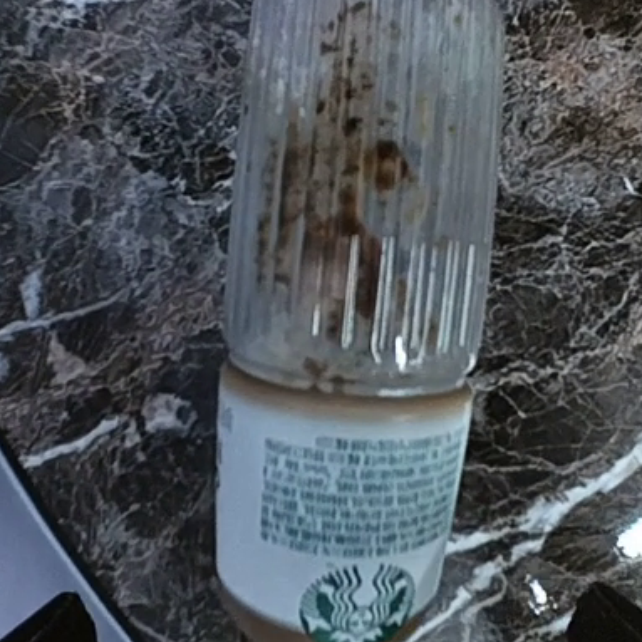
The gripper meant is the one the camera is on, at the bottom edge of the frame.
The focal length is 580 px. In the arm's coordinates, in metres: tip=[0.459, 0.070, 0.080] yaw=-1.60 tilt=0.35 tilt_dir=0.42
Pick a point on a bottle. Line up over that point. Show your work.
Bottle: at (362, 208)
Where the gripper would land: (342, 602)
Gap right in the image ≈ 0.005 m
Gap up in the image ≈ 0.072 m
Image right, in the arm's axes = (cos(yaw), sin(yaw)) = (cos(-1.60), sin(-1.60)) = (-0.029, -1.000)
Image up, in the arm's axes = (-sin(yaw), cos(yaw)) = (1.000, -0.029)
Move = gap right * image right + gap up * image up = 0.005 * (-0.029, -1.000) + 0.072 * (1.000, -0.029) = (0.072, -0.007) m
Goal = tip + move = (0.459, 0.070) + (0.072, -0.007) = (0.531, 0.063) m
Length of the move = sqrt(0.072^2 + (-0.007)^2) = 0.072 m
Lined up to begin with (within 0.02 m)? 0.072 >= 0.02, so no
